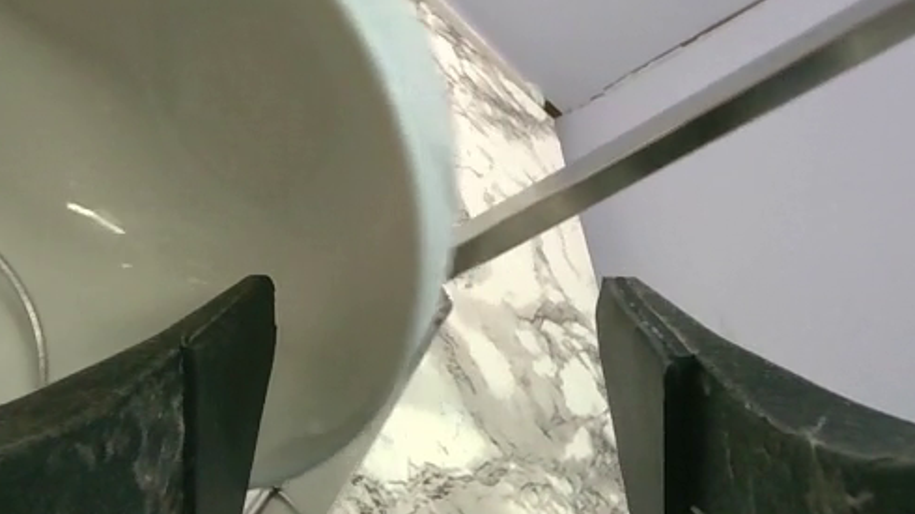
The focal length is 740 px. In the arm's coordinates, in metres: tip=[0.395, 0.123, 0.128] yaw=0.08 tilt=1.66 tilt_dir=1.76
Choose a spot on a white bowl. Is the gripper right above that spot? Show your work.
White bowl: at (193, 17)
Spot straight below the gripper: (110, 464)
Gap right in the picture ≈ -0.071 m, ignoring height (the point only appears right of the landing spot because of the viewpoint)
Gap up in the picture ≈ -0.004 m
Picture right, in the arm's axes = (cos(yaw), sin(yaw)) = (cos(0.08), sin(0.08)) = (0.997, 0.080)
Picture up, in the arm's axes = (-sin(yaw), cos(yaw)) = (-0.080, 0.997)
Move = gap right × picture right + gap up × picture up = -0.071 × (0.997, 0.080) + (-0.004) × (-0.080, 0.997) = (-0.070, -0.010) m
Target = tip + move = (0.395, 0.123) + (-0.070, -0.010) = (0.325, 0.113) m
Distance to move = √((-0.070)² + (-0.010)²) = 0.071 m
Lined up (within 0.02 m)? 0.071 ≥ 0.02, so no
